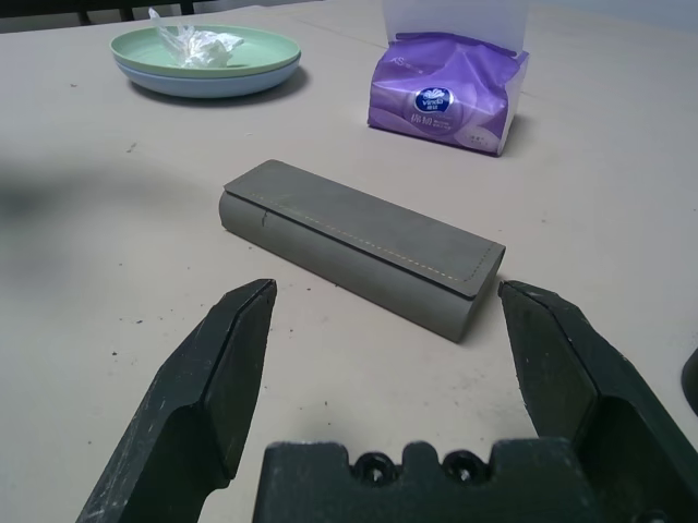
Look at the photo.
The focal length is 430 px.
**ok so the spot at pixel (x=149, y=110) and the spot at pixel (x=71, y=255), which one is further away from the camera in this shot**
The spot at pixel (x=149, y=110).

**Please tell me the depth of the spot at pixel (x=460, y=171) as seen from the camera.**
Around 324 millimeters.

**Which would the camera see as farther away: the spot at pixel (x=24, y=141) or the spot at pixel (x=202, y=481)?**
The spot at pixel (x=24, y=141).

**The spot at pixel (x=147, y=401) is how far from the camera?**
Around 75 millimeters.

